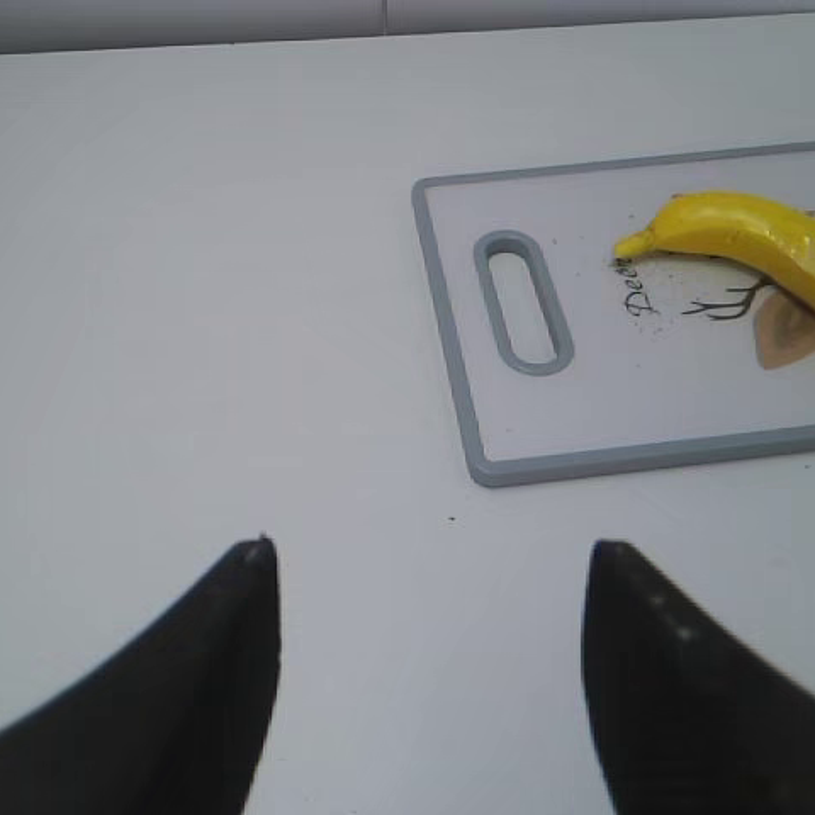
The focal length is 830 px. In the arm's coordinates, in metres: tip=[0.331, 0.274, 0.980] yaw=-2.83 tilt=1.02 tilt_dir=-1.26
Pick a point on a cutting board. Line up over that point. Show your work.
Cutting board: at (593, 365)
Spot straight below the gripper: below the image
Error right in the image ≈ 0.091 m
Error up in the image ≈ 0.227 m
Image right, in the arm's axes = (cos(yaw), sin(yaw)) = (cos(-2.83), sin(-2.83)) = (-0.952, -0.307)
Image up, in the arm's axes = (-sin(yaw), cos(yaw)) = (0.307, -0.952)
Move = error right · image right + error up · image up = 0.091 · (-0.952, -0.307) + 0.227 · (0.307, -0.952) = (-0.017, -0.244) m
New position = tip + move = (0.331, 0.274) + (-0.017, -0.244) = (0.314, 0.030) m
Distance to move = √((-0.017)² + (-0.244)²) = 0.245 m
Lined up before moving (within 0.02 m)? 0.245 ≥ 0.02, so no
